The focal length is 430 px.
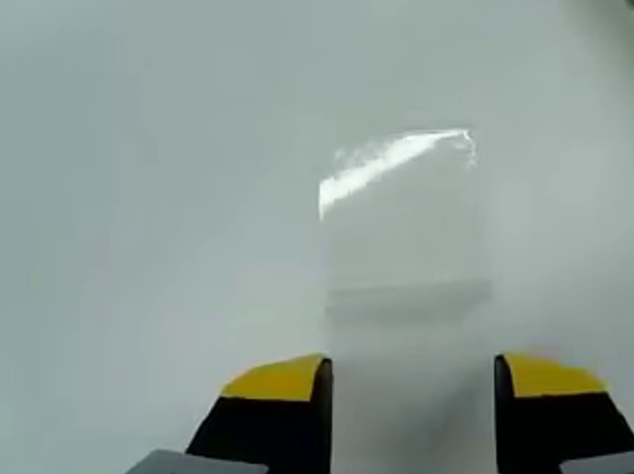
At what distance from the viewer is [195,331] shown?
0.492 ft

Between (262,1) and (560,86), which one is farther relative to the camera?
(262,1)

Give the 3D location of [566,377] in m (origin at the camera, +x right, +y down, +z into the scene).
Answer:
(0.057, 0.036, 0.086)

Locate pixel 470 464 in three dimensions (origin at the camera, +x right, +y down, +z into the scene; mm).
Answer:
(48, 81, 127)

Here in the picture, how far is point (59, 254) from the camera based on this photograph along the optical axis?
0.165m

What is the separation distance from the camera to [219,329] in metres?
0.149

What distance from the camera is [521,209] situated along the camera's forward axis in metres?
0.146

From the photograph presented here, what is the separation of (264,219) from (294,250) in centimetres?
1.6

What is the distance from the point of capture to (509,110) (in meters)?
0.156

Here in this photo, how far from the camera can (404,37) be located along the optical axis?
171mm

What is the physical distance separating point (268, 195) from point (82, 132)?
0.103m

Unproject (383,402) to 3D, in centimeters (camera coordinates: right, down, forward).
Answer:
(2.0, 5.6, 13.6)

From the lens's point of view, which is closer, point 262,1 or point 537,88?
point 537,88

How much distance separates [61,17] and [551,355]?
309 millimetres

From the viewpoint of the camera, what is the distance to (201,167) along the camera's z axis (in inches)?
6.53

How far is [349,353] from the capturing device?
0.142 m

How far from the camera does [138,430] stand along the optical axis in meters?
0.143

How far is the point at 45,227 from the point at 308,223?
0.125 meters

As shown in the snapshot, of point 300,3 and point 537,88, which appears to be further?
point 300,3

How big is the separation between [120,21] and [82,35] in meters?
0.027

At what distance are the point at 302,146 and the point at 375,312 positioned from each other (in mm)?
68
